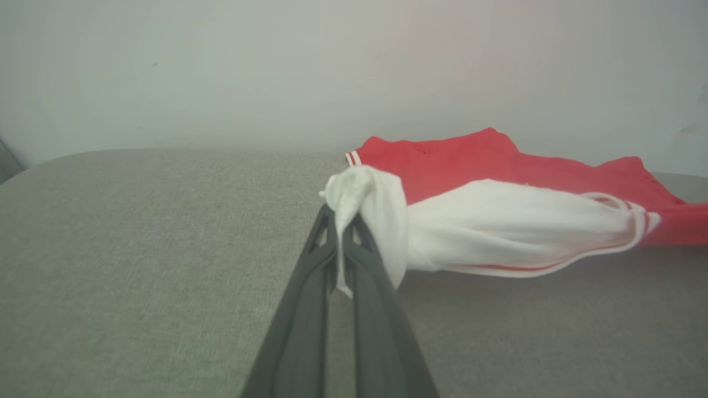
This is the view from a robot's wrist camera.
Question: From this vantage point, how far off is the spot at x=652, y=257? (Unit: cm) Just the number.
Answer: 24.2

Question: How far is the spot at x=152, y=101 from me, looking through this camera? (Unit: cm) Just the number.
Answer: 45.5

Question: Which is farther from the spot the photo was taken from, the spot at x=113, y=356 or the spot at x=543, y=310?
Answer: spot at x=543, y=310

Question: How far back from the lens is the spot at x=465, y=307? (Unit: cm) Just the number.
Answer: 18.9

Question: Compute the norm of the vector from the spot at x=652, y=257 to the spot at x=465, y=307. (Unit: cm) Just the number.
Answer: 21.3

